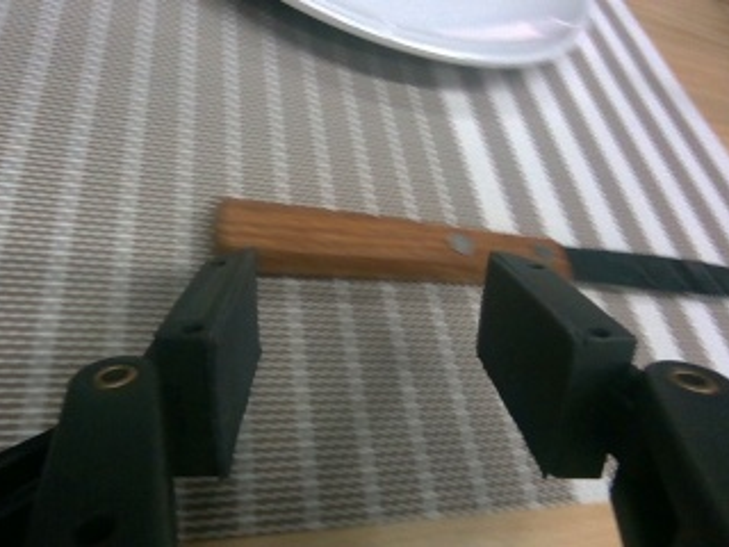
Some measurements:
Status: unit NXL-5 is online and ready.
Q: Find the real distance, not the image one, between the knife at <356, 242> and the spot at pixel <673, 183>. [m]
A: 0.154 m
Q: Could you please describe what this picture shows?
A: A wooden-handled knife lies on a placemat near the edge of a pale dish, with a gripper's two dark fingers in the foreground.
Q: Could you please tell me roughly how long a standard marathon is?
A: A standard marathon is about 42.2 kilometres long.
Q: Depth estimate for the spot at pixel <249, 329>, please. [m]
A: 0.084 m
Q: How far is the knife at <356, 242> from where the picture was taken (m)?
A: 0.122 m
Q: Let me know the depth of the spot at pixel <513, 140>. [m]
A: 0.183 m
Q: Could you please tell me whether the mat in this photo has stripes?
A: Yes, it does.
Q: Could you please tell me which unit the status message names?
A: The status message names unit NXL-5.
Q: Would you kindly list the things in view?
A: There is a knife with a wooden handle, part of a white dish, a placemat, a wooden surface and two dark gripper fingers.
